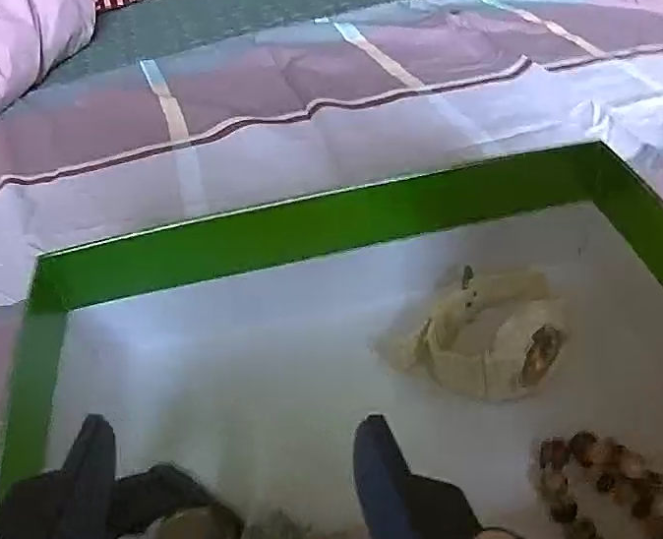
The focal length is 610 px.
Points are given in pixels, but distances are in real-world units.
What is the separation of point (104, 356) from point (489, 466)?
18.8 cm

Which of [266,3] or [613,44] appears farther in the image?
[266,3]

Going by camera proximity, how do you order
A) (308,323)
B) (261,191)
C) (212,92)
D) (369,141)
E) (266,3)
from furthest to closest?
1. (266,3)
2. (212,92)
3. (369,141)
4. (261,191)
5. (308,323)

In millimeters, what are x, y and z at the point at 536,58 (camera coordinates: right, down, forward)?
(194, -191, 513)

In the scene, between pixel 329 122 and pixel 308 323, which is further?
pixel 329 122

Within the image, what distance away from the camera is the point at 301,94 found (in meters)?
0.495

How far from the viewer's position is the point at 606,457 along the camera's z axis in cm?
22.2

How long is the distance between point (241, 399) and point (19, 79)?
1.612ft

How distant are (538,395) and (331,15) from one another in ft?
1.707

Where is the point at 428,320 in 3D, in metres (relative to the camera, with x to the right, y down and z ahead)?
(0.044, 0.022, 0.268)

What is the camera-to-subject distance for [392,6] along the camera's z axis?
2.054 ft

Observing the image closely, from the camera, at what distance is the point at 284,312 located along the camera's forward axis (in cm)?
29.2

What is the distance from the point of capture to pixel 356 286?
29.1 centimetres

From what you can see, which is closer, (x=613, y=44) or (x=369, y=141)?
(x=369, y=141)

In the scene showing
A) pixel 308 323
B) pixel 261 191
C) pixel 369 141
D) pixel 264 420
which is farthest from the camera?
pixel 369 141

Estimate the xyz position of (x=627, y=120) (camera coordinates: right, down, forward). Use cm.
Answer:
(23.2, -11.3, 41.9)

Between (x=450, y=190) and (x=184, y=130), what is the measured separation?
0.895ft

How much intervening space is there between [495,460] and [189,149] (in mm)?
324

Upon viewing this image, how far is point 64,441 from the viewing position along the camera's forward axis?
22.3 cm

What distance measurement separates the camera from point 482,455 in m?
0.237

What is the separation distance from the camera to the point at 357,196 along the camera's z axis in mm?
262

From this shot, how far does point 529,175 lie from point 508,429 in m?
0.116

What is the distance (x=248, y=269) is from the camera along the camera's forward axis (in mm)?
274
